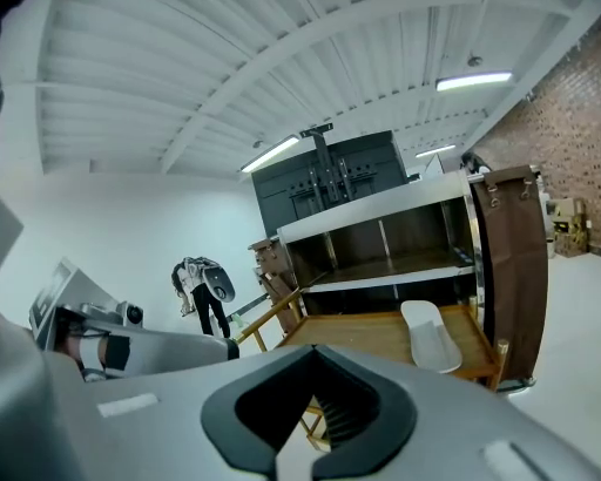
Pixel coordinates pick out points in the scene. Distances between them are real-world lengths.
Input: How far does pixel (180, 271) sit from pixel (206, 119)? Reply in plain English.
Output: I'd say 1.74 m.
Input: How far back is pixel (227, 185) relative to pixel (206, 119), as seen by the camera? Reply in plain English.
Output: Just about 1.86 m.
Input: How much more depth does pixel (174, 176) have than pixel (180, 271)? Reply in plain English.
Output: It's 0.94 m deeper.
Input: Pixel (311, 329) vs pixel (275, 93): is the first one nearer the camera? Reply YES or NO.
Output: YES
